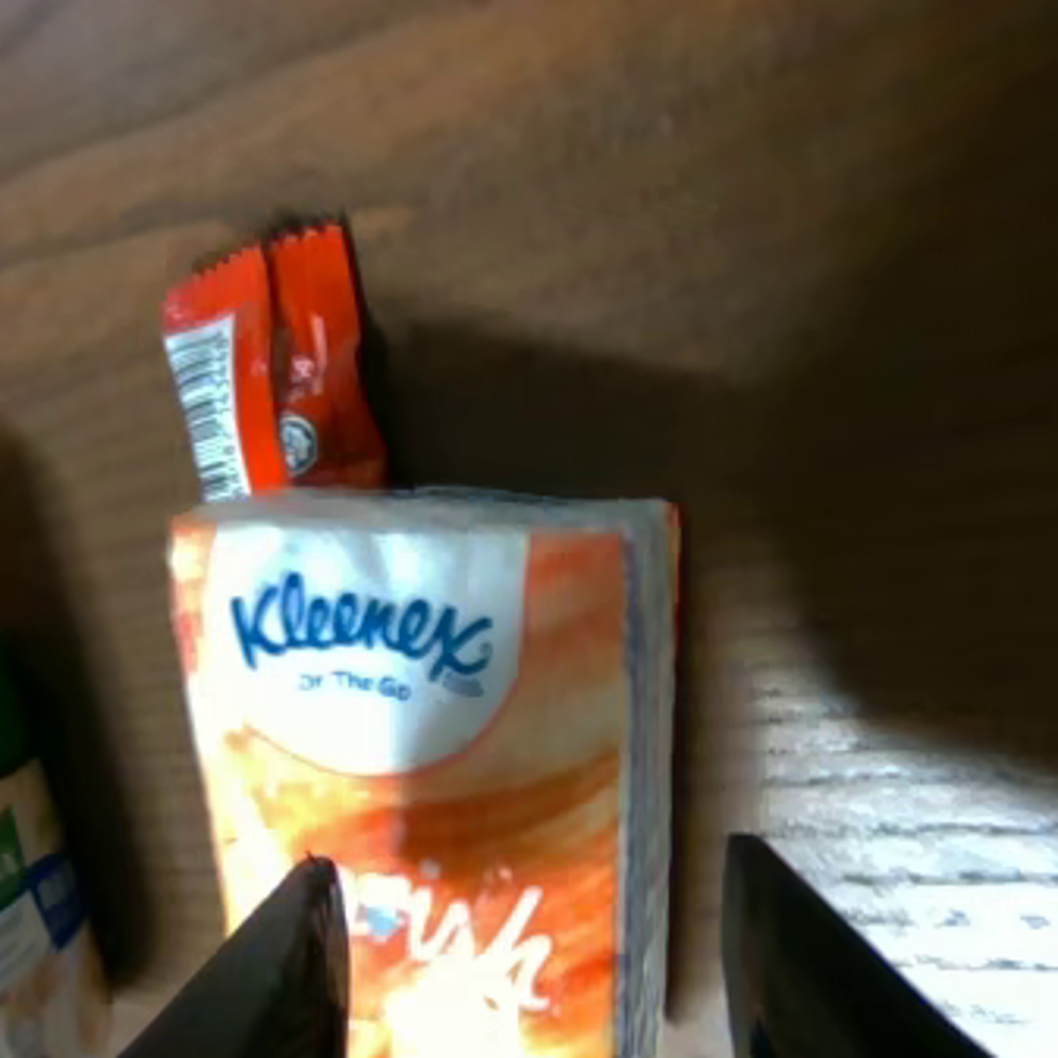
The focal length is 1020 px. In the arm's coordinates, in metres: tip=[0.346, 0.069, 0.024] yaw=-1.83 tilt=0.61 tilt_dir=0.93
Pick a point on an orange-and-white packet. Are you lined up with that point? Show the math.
Orange-and-white packet: pixel (425, 632)
Spot straight below the gripper: (549, 898)
Offset right in the picture ≈ -0.011 m
Offset up in the picture ≈ 0.027 m
Picture right, in the arm's axes = (cos(yaw), sin(yaw)) = (cos(-1.83), sin(-1.83)) = (-0.256, -0.967)
Picture up, in the arm's axes = (-sin(yaw), cos(yaw)) = (0.967, -0.256)
Move = offset right · picture right + offset up · picture up = -0.011 · (-0.256, -0.967) + 0.027 · (0.967, -0.256) = (0.029, 0.004) m
Target = tip + move = (0.346, 0.069) + (0.029, 0.004) = (0.375, 0.073) m
Distance to move = √(0.029² + 0.004²) = 0.029 m
Lined up (within 0.02 m)? 0.029 ≥ 0.02, so no
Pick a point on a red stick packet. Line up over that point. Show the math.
Red stick packet: pixel (262, 315)
Spot straight below the gripper: (549, 898)
Offset right in the picture ≈ -0.057 m
Offset up in the picture ≈ 0.057 m
Picture right, in the arm's axes = (cos(yaw), sin(yaw)) = (cos(-1.83), sin(-1.83)) = (-0.256, -0.967)
Picture up, in the arm's axes = (-sin(yaw), cos(yaw)) = (0.967, -0.256)
Move = offset right · picture right + offset up · picture up = -0.057 · (-0.256, -0.967) + 0.057 · (0.967, -0.256) = (0.070, 0.041) m
Target = tip + move = (0.346, 0.069) + (0.070, 0.041) = (0.416, 0.110) m
Distance to move = √(0.070² + 0.041²) = 0.081 m
Lined up already (within 0.02 m)? 0.081 ≥ 0.02, so no
